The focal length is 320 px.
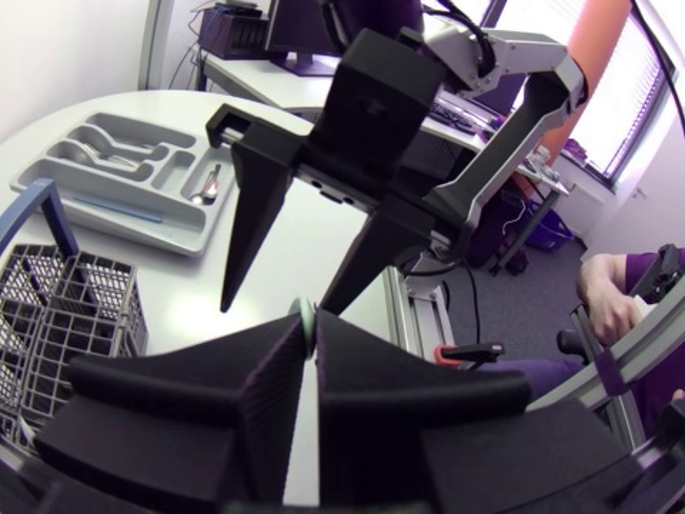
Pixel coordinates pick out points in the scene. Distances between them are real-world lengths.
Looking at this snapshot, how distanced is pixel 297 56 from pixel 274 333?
153.2cm

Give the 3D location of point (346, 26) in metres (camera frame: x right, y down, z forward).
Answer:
(0.004, -0.137, 0.158)

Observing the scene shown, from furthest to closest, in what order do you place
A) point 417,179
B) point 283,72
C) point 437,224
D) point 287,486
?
point 417,179 → point 283,72 → point 287,486 → point 437,224

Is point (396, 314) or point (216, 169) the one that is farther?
point (216, 169)

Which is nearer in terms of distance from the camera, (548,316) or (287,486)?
(287,486)

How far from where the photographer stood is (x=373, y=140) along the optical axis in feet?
0.49

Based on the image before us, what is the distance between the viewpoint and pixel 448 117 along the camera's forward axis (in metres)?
1.48

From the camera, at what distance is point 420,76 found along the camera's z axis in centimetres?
11.4

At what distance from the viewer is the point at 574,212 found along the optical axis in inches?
105.83

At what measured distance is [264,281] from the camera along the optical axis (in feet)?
1.44

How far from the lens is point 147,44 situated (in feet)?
2.10

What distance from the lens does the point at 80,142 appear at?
17.73 inches

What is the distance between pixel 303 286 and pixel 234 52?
1146mm

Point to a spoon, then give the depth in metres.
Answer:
(209, 183), 0.525 metres

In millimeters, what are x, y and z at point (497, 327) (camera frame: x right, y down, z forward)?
(858, 402, 1624)

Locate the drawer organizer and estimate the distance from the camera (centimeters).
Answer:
[112,193], 40.4 centimeters

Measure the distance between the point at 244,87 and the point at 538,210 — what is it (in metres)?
1.68

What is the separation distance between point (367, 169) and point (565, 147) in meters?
3.08

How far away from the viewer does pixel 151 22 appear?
592 millimetres
